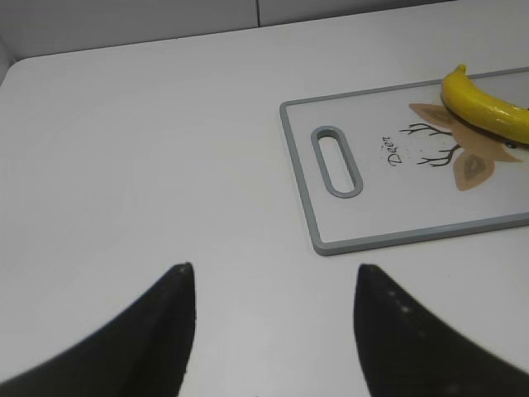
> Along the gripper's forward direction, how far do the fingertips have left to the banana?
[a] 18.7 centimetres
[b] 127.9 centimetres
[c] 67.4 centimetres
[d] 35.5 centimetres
[d]
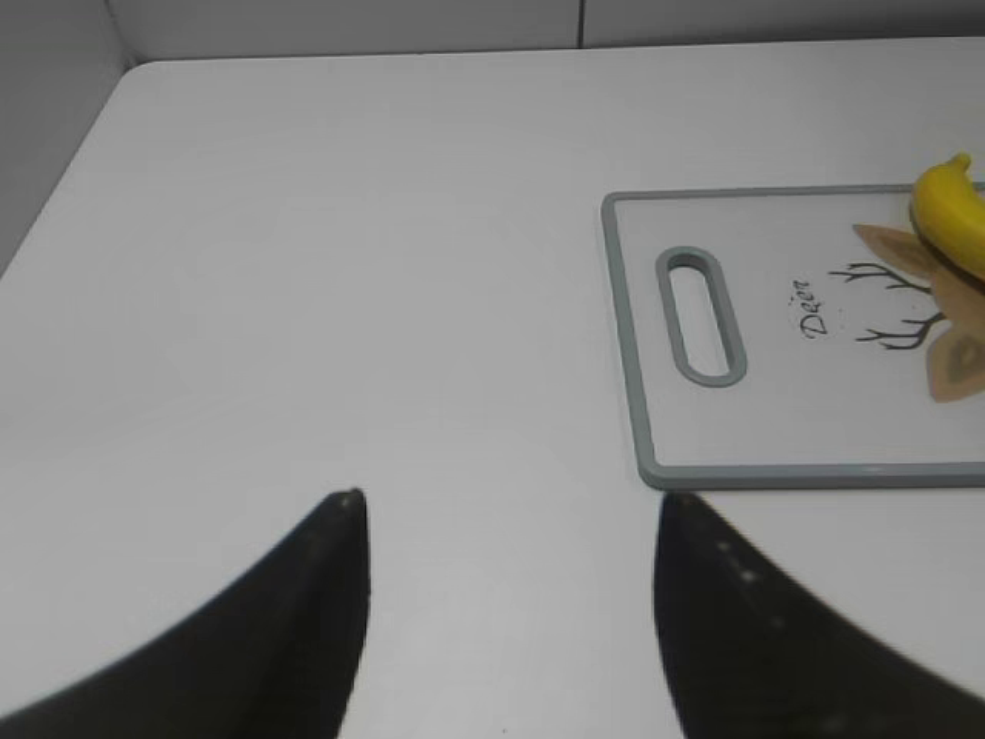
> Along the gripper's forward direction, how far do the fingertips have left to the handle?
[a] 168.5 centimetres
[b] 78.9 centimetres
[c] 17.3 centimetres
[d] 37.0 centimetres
[d]
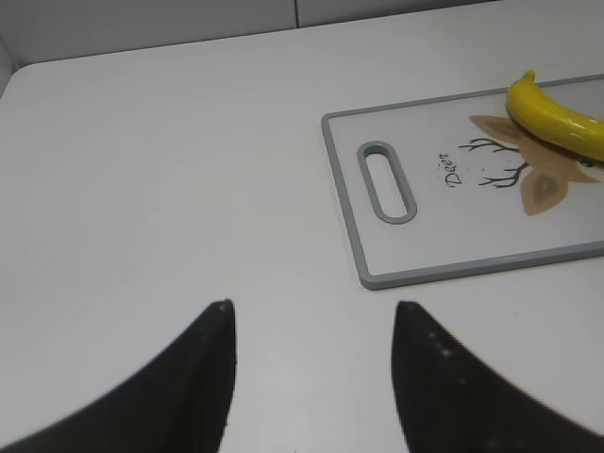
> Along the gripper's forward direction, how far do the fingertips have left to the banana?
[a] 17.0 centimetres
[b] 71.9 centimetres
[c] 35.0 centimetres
[c]
